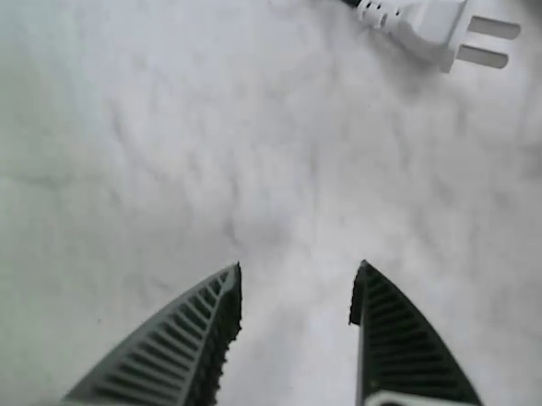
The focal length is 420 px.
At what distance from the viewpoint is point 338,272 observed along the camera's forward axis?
0.144m

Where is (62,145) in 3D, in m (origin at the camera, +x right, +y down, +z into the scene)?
(-0.075, -0.020, 0.147)

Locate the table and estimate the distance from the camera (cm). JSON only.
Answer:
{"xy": [107, 118], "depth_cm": 14.5}

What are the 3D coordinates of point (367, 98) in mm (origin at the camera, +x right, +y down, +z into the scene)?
(31, -34, 137)

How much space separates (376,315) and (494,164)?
0.067 meters

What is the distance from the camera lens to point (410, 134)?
137mm

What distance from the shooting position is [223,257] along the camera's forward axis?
147 mm

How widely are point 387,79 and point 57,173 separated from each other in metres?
0.118

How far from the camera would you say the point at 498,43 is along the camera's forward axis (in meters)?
0.130

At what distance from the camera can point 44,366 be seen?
15.6 cm

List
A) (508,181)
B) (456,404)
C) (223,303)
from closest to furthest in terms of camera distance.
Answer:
(456,404)
(223,303)
(508,181)

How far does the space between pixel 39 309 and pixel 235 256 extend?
77 millimetres

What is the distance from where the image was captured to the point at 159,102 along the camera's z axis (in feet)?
0.469

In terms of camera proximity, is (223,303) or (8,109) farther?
(8,109)

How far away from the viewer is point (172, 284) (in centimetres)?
14.9

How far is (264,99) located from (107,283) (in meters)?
0.086

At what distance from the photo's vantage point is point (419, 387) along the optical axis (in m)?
0.086

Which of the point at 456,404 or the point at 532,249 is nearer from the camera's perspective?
the point at 456,404
